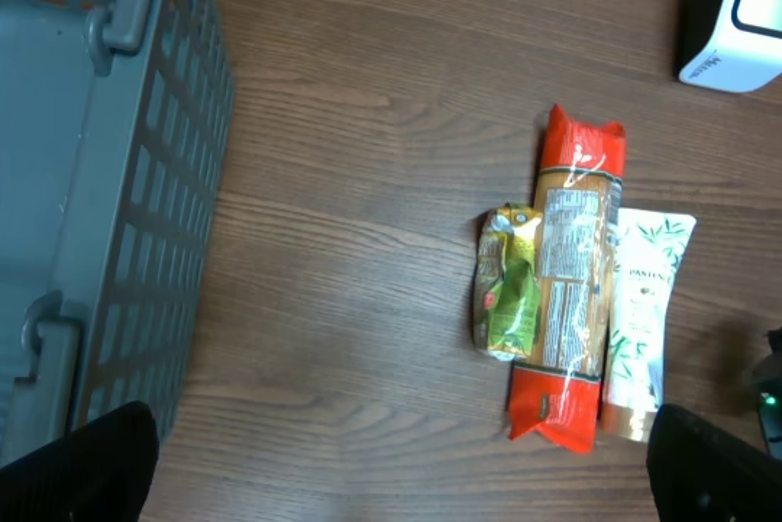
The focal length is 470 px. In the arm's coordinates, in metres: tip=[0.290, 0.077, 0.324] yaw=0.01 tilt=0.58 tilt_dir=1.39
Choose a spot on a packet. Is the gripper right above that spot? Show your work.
Packet: at (504, 276)
Spot straight below the gripper: (348, 340)
Error right in the picture ~ 0.128 m
Error up in the picture ~ 0.057 m
Picture right, in the arm's axes = (cos(yaw), sin(yaw)) = (cos(0.01), sin(0.01)) = (1.000, 0.010)
Picture up, in the arm's axes = (-sin(yaw), cos(yaw)) = (-0.010, 1.000)
Move = error right * picture right + error up * picture up = 0.128 * (1.000, 0.010) + 0.057 * (-0.010, 1.000) = (0.127, 0.058) m
New position = tip + move = (0.290, 0.077) + (0.127, 0.058) = (0.417, 0.135) m
Distance to move = sqrt(0.127**2 + 0.058**2) = 0.140 m
Lined up (within 0.02 m)? 0.140 >= 0.02, so no
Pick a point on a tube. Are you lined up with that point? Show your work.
Tube: at (656, 232)
Spot straight below the gripper: (348, 340)
Error right in the picture ~ 0.285 m
Error up in the picture ~ 0.103 m
Picture right, in the arm's axes = (cos(yaw), sin(yaw)) = (cos(0.01), sin(0.01)) = (1.000, 0.010)
Picture up, in the arm's axes = (-sin(yaw), cos(yaw)) = (-0.010, 1.000)
Move = error right * picture right + error up * picture up = 0.285 * (1.000, 0.010) + 0.103 * (-0.010, 1.000) = (0.284, 0.106) m
New position = tip + move = (0.290, 0.077) + (0.284, 0.106) = (0.574, 0.183) m
Distance to move = sqrt(0.284**2 + 0.106**2) = 0.303 m
Lined up (within 0.02 m)? 0.303 >= 0.02, so no
